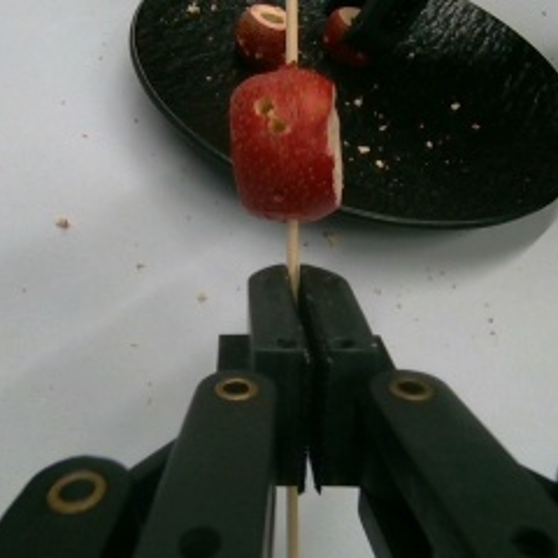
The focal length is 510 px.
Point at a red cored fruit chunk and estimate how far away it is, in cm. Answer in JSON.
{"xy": [284, 115], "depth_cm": 7.9}
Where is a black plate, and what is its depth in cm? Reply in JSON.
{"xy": [461, 124], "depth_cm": 23.3}
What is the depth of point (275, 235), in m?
0.19
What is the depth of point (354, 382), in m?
0.08
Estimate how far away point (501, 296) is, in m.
0.19
